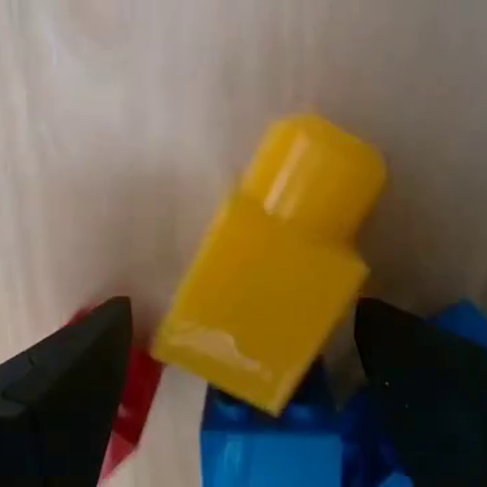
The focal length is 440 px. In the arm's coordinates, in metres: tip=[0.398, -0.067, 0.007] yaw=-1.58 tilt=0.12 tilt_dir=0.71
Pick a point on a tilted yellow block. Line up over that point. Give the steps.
Tilted yellow block: at (273, 276)
Where the gripper would land: (243, 324)
Error right in the image ≈ 0.005 m
Error up in the image ≈ 0.020 m
Image right, in the arm's axes = (cos(yaw), sin(yaw)) = (cos(-1.58), sin(-1.58)) = (-0.009, -1.000)
Image up, in the arm's axes = (-sin(yaw), cos(yaw)) = (1.000, -0.009)
Move = error right × image right + error up × image up = 0.005 × (-0.009, -1.000) + 0.020 × (1.000, -0.009) = (0.020, -0.005) m
New position = tip + move = (0.398, -0.067) + (0.020, -0.005) = (0.418, -0.072) m
Length of the move = √(0.020² + (-0.005)²) = 0.021 m
Lined up before the move (within 0.02 m)? 0.021 ≥ 0.02, so no
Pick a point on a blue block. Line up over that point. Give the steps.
Blue block: at (260, 433)
Where the gripper would land: (243, 324)
Error right in the image ≈ 0.004 m
Error up in the image ≈ -0.015 m
Image right, in the arm's axes = (cos(yaw), sin(yaw)) = (cos(-1.58), sin(-1.58)) = (-0.009, -1.000)
Image up, in the arm's axes = (-sin(yaw), cos(yaw)) = (1.000, -0.009)
Move = error right × image right + error up × image up = 0.004 × (-0.009, -1.000) + (-0.015) × (1.000, -0.009) = (-0.015, -0.004) m
New position = tip + move = (0.398, -0.067) + (-0.015, -0.004) = (0.383, -0.071) m
Length of the move = √((-0.015)² + (-0.004)²) = 0.016 m
Lined up before the move (within 0.02 m)? 0.016 < 0.02, so yes
